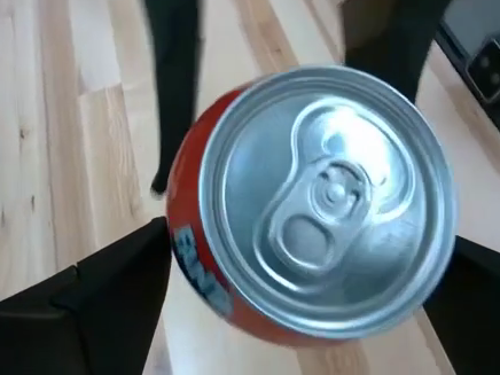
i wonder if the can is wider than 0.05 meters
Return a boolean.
true
